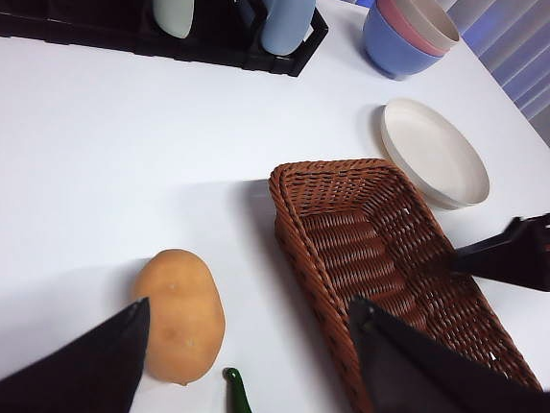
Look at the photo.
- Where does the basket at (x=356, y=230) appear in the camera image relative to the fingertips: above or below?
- above
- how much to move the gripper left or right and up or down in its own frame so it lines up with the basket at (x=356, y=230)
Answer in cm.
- 11.7 centimeters right, then 10.3 centimeters down
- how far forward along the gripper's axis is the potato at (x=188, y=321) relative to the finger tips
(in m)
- approx. 0.122 meters
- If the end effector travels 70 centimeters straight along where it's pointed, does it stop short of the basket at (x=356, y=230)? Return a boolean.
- false
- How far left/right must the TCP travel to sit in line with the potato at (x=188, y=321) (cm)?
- 3.9 centimeters left
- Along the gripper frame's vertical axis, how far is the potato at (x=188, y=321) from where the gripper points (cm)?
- 8.3 centimeters down
